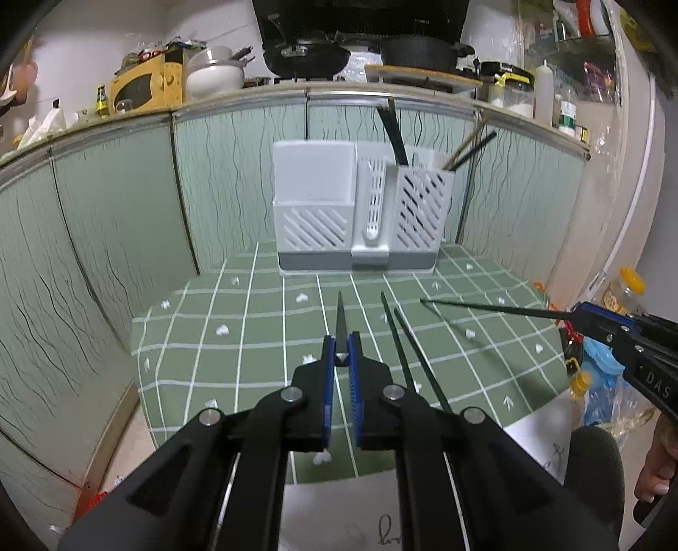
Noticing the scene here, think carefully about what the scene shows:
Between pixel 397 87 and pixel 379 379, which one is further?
pixel 397 87

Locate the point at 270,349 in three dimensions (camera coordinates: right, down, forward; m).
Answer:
(-0.072, 0.072, 0.262)

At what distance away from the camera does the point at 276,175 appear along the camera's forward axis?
0.309 metres

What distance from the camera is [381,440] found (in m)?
0.064

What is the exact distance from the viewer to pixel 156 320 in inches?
10.83

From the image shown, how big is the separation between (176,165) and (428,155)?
754 millimetres

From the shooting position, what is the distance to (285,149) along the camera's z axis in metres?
0.291

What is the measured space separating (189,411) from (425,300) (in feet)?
1.001

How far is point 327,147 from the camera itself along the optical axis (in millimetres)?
293

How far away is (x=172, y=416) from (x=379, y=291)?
11.38 inches

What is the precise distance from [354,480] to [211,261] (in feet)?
2.895

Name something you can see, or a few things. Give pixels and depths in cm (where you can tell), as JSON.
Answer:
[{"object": "white utensil holder", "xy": [314, 212], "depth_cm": 31.9}, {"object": "black chopstick", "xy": [340, 316]}, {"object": "green checked tablecloth", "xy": [254, 339], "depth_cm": 27.2}]

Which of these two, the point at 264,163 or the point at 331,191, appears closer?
the point at 331,191

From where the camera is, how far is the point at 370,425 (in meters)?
0.067

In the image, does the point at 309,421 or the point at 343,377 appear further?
the point at 343,377

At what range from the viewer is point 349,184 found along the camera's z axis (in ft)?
1.017

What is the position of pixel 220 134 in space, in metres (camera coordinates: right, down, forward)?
(-0.341, -0.421, 0.607)

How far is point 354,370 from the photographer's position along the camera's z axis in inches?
3.56
